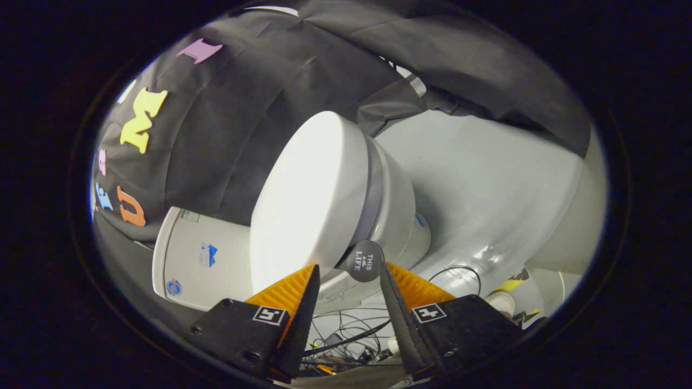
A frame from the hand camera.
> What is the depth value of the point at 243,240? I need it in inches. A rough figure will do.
18
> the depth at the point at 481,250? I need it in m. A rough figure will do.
0.33
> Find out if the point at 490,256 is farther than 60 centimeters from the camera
No
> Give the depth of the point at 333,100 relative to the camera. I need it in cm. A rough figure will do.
78
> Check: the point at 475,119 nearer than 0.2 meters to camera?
No
